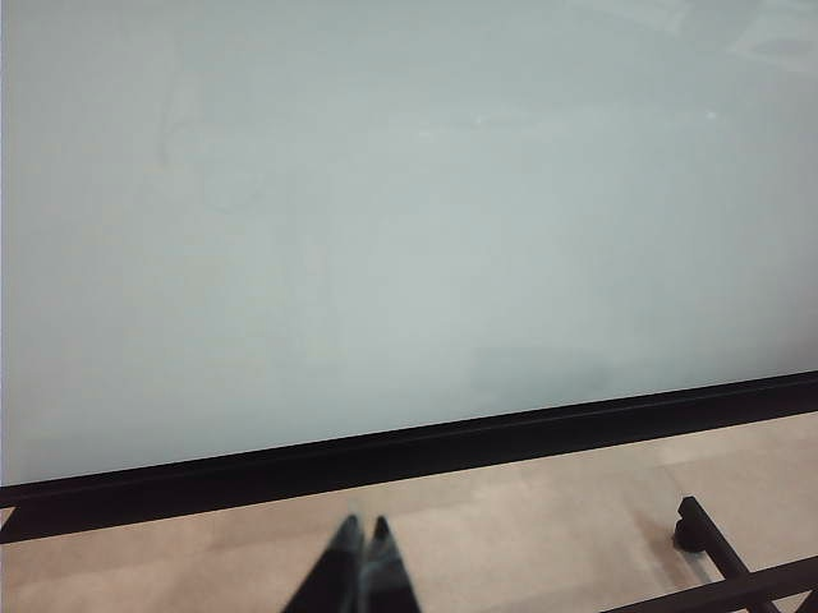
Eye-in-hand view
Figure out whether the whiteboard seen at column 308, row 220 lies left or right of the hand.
left

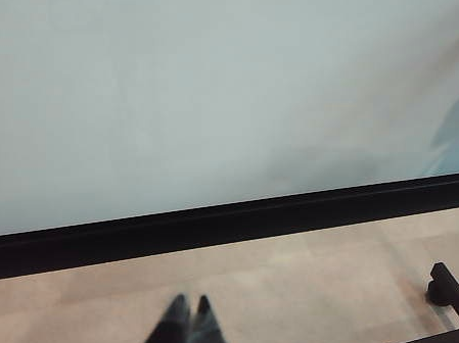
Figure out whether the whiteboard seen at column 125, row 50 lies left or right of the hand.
left

